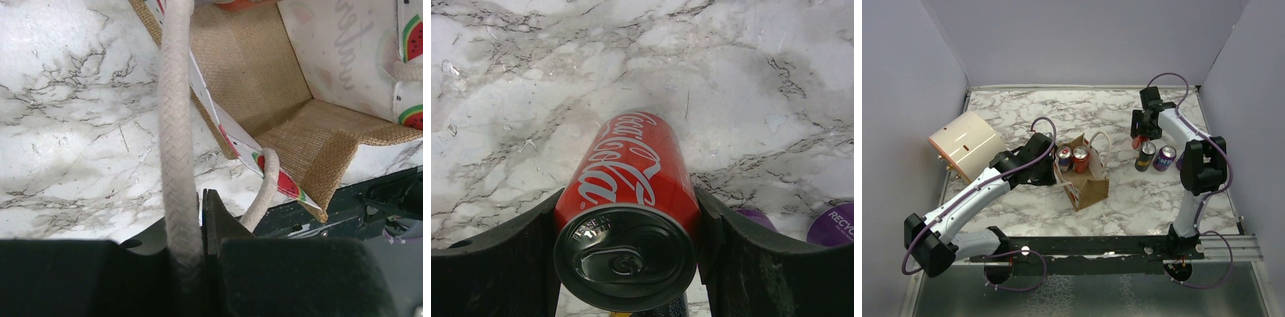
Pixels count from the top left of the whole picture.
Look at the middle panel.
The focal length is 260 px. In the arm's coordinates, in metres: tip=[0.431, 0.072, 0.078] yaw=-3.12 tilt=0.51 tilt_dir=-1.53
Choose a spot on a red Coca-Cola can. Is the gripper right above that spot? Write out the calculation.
Red Coca-Cola can: pixel (630, 166)
Spot straight below the gripper: (631, 191)
Error right in the image ≈ 0.001 m
Error up in the image ≈ 0.031 m
Image right, in the arm's axes = (cos(yaw), sin(yaw)) = (cos(-3.12), sin(-3.12)) = (-1.000, -0.022)
Image up, in the arm's axes = (-sin(yaw), cos(yaw)) = (0.022, -1.000)
Move = error right * image right + error up * image up = 0.001 * (-1.000, -0.022) + 0.031 * (0.022, -1.000) = (0.000, -0.031) m
Target = tip + move = (0.431, 0.072) + (0.000, -0.031) = (0.431, 0.041) m
Distance to move = sqrt(0.000^2 + (-0.031)^2) = 0.031 m
Lined up (within 0.02 m)? 0.031 >= 0.02, so no
